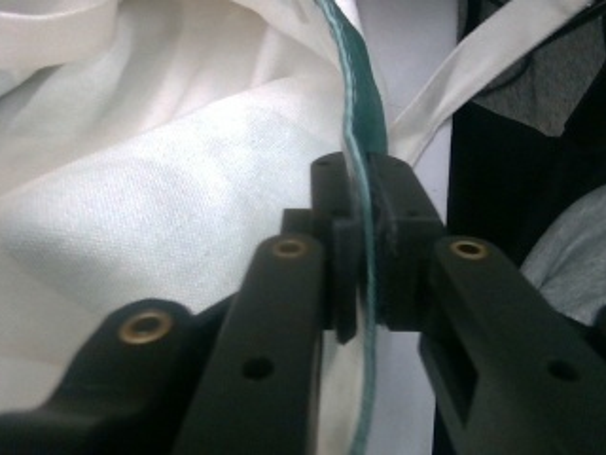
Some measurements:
1. How far does the camera sit from the point at (419, 291)?
The point at (419, 291) is at a depth of 3.4 in.
2. Estimate, in the real 3D scene, the distance from the point at (108, 291) to the point at (279, 177).
In the real scene, the point at (108, 291) and the point at (279, 177) are separated by 3.0 in, point to point.
3. Checking: how far is the point at (563, 433) from my camera right now?
The camera sees the point at (563, 433) at a depth of 1.7 in.
